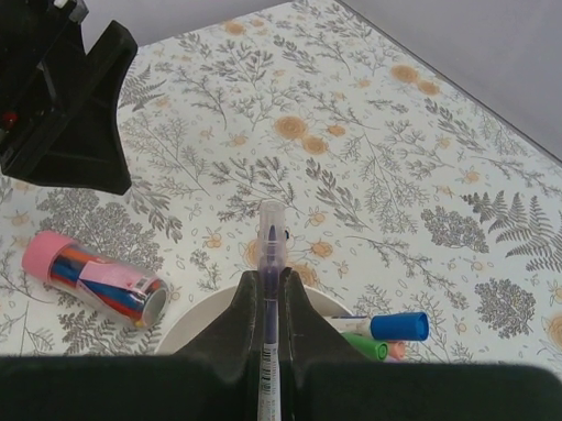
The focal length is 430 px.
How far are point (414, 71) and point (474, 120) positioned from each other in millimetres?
114

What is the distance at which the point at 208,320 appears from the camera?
0.285 metres

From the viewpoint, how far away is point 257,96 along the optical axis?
559 millimetres

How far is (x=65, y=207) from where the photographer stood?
43.5 centimetres

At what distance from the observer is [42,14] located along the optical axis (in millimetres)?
218

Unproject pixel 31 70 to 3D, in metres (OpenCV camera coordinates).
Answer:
(-0.129, -0.072, 0.223)

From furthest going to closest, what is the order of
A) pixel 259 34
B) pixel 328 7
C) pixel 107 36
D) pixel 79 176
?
pixel 328 7, pixel 259 34, pixel 79 176, pixel 107 36

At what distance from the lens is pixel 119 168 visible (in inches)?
11.16

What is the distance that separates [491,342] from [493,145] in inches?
10.31

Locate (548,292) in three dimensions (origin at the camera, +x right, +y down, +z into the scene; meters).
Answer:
(0.258, 0.080, 0.412)

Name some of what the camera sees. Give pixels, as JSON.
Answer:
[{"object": "thin pen", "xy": [270, 321]}]

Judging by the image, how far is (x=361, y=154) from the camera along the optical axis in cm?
50.8

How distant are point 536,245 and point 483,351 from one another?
14.4 centimetres

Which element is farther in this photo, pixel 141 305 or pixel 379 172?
pixel 379 172

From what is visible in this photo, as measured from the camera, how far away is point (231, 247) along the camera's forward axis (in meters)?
0.419

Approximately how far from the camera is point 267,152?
0.500m

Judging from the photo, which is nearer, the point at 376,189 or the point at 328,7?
the point at 376,189

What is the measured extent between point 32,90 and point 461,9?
0.551 meters
